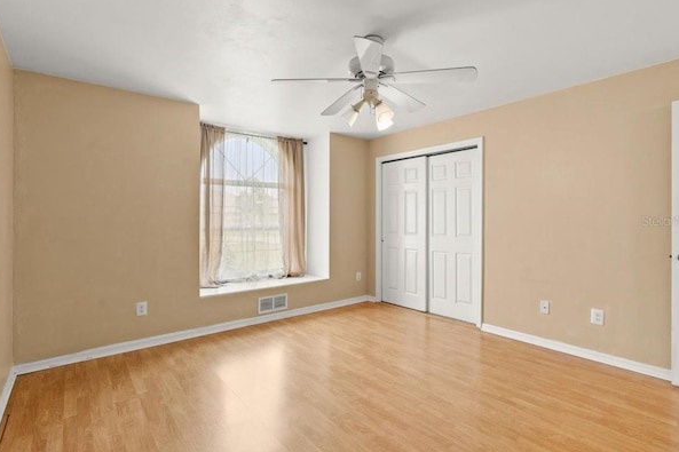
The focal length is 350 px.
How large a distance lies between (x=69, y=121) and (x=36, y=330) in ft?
5.76

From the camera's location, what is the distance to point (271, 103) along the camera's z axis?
3603 mm

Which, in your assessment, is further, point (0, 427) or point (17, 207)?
point (17, 207)

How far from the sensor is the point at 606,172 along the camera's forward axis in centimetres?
302

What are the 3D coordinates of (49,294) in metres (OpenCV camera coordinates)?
(-2.41, 0.57, 2.87)

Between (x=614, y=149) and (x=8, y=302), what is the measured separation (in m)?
4.96

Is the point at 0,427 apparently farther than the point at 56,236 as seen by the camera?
No

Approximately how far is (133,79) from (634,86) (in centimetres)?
418

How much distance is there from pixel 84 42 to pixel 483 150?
3731 mm

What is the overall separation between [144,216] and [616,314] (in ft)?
14.1

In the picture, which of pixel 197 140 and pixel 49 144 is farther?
pixel 197 140

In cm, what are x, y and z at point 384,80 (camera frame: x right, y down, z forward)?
(32, -105, 250)

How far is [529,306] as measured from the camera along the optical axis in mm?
3529

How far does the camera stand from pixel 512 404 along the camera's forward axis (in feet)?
7.68

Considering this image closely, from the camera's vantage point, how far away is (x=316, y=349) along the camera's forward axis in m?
3.31

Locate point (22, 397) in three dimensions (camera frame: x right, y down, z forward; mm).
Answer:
(-2174, 1175, 2369)

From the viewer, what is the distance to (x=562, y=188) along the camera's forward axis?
3.29m

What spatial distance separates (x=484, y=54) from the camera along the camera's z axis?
2560 mm

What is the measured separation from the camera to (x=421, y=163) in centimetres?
465

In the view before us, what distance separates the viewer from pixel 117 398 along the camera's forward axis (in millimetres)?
2376

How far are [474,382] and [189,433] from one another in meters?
1.98

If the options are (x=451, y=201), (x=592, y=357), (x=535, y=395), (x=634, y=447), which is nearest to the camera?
(x=634, y=447)

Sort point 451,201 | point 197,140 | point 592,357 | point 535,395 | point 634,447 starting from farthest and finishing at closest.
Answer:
point 451,201, point 197,140, point 592,357, point 535,395, point 634,447
